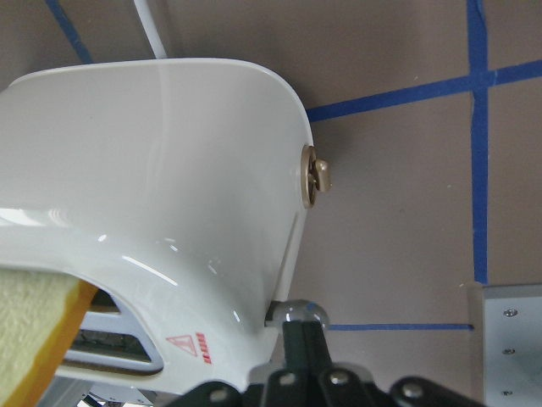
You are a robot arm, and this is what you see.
pixel of the lever knob: column 296, row 313
